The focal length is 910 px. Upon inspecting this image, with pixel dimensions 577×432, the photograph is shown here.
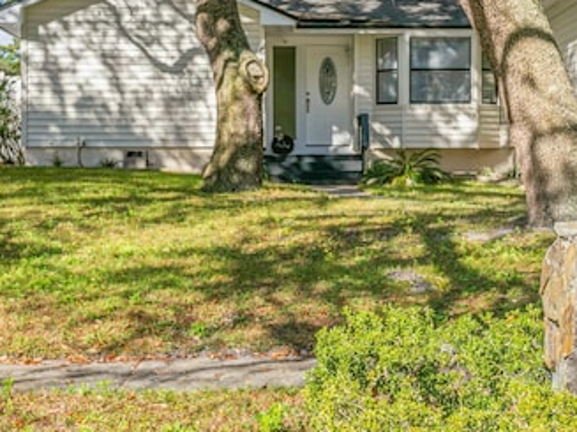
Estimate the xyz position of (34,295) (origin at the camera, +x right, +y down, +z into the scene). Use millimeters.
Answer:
(-1935, 603, 7277)

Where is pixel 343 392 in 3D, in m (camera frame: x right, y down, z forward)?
(0.20, 0.63, 3.31)

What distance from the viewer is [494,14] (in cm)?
768

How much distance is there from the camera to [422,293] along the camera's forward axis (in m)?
7.20

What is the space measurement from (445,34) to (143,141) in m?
6.52

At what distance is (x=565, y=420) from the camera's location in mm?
2829

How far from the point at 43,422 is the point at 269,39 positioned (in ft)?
51.1

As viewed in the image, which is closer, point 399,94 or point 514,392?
point 514,392

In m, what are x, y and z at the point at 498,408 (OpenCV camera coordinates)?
(0.76, 0.70, 3.28)

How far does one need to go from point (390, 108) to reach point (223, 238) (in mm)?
10267

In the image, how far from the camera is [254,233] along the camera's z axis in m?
9.37

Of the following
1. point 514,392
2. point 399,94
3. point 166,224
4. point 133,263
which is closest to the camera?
point 514,392

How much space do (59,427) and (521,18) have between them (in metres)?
5.18

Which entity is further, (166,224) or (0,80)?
(0,80)

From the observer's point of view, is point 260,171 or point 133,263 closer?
point 133,263

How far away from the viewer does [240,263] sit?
819 cm

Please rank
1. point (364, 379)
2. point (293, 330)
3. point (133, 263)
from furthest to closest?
point (133, 263) > point (293, 330) > point (364, 379)

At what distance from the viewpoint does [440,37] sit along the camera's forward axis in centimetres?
1843

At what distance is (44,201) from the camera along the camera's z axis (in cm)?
1166

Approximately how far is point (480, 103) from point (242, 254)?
37.1 feet

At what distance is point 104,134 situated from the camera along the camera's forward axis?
1880 centimetres

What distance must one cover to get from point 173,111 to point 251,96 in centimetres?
622

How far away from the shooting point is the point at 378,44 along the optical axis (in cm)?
1899
